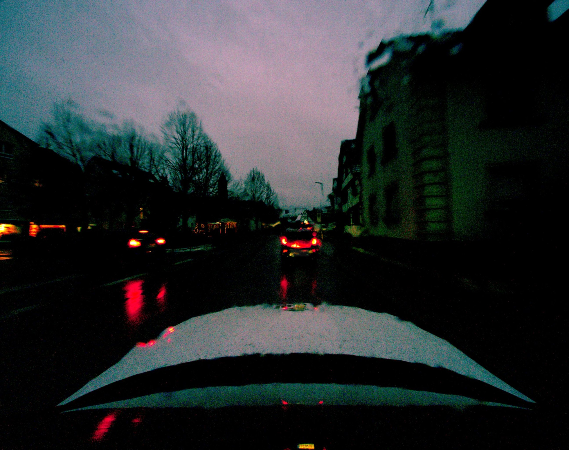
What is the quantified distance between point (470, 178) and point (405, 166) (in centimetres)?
191

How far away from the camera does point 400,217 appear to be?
815cm

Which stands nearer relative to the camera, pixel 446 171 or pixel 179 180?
pixel 446 171

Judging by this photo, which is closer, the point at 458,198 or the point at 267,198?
the point at 458,198

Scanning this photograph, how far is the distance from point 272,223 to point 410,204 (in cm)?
5589

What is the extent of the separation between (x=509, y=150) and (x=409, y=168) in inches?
101

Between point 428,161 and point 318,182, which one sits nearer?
point 428,161

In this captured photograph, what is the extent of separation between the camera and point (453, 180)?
6.38 metres

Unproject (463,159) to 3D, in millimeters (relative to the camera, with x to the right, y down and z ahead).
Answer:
(5255, -1910, 6401)

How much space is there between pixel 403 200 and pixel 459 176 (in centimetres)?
180

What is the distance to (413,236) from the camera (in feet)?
23.8

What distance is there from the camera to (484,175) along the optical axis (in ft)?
20.8

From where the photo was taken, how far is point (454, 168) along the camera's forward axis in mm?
6407

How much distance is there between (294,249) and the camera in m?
8.63

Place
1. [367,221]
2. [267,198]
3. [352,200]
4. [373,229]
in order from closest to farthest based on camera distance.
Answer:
[373,229]
[367,221]
[352,200]
[267,198]

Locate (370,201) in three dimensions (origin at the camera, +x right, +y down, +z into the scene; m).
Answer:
(4.67, -1.27, 12.13)

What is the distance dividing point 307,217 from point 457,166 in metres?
46.7

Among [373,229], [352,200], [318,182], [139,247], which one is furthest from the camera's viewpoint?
[318,182]

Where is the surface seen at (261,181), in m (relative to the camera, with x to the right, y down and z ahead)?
(-4.94, -7.54, 38.72)

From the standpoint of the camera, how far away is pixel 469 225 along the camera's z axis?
6.33m

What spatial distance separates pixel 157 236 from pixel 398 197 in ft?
31.0

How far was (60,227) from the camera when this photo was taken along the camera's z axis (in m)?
27.7

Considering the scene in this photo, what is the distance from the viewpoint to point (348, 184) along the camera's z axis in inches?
743
